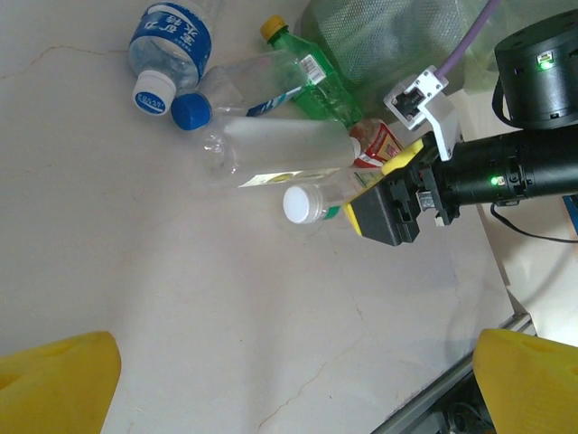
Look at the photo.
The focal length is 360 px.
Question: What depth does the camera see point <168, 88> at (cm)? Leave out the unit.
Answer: 28.9

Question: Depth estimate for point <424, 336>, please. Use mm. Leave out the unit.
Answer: 479

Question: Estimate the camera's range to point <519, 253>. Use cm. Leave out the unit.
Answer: 72.8

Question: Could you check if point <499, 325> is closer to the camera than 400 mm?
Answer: No

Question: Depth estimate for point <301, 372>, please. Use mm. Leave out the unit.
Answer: 340

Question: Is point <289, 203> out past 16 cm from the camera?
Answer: Yes

